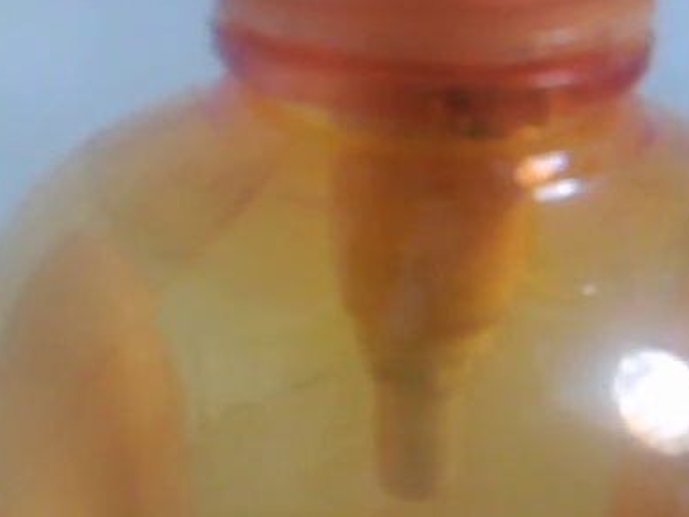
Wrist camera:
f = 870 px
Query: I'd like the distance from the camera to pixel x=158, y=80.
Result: 37.7 cm
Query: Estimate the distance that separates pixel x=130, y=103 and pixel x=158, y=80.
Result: 1.6 cm
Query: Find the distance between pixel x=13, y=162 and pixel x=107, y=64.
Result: 6.4 cm
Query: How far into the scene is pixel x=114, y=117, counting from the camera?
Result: 38.4 cm
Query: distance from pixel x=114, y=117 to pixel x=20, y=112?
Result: 3.9 cm
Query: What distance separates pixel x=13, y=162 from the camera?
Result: 39.5 cm
